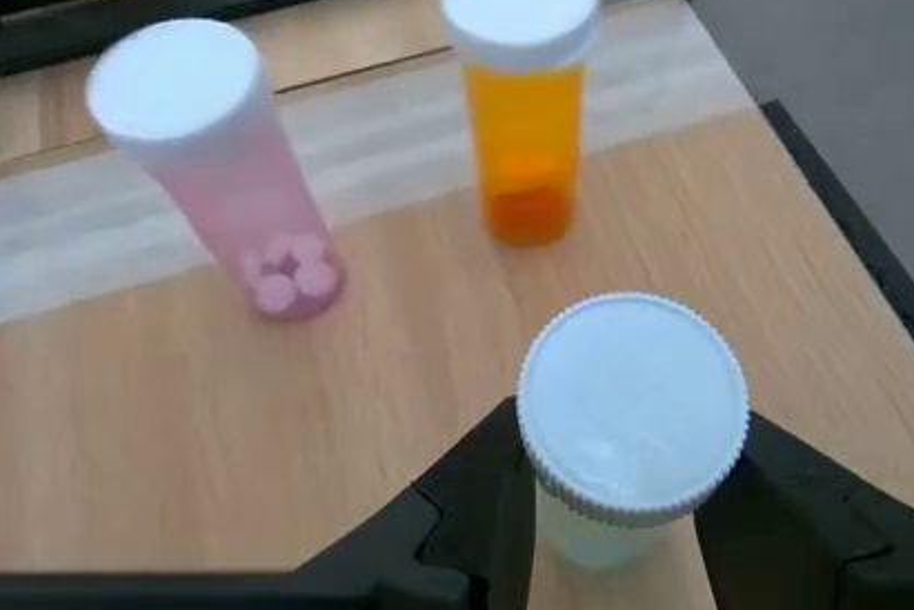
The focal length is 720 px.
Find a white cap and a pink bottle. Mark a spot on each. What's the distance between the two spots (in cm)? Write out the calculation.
White cap: at (634, 408), depth ≈ 8.7 cm
Pink bottle: at (181, 85), depth ≈ 10.8 cm
Difference in the image plane ≈ 8.0 cm
Depth difference = 10.8 - 8.7 = 2.1 cm
Straight-line distance = sqrt(difference in the image plane^2 + depth difference^2) = sqrt(8.0^2 + 2.1^2) = 8.3 cm
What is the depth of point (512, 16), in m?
0.12
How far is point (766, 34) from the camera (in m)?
1.53
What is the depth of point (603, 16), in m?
0.20
